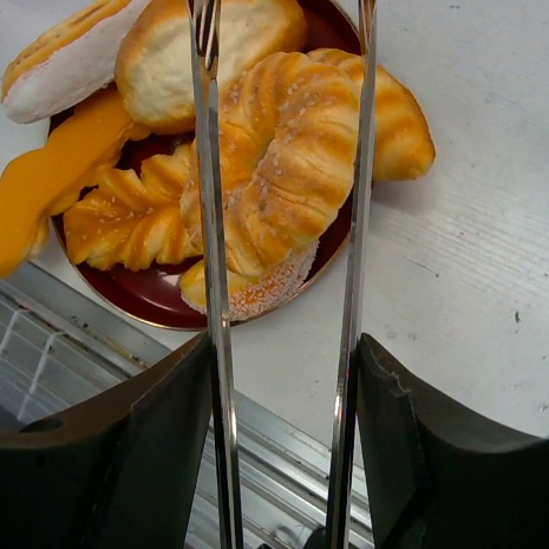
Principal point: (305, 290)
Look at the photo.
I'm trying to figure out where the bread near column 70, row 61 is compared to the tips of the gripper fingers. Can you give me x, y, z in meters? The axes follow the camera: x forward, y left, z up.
(0.196, 0.171, 0.189)
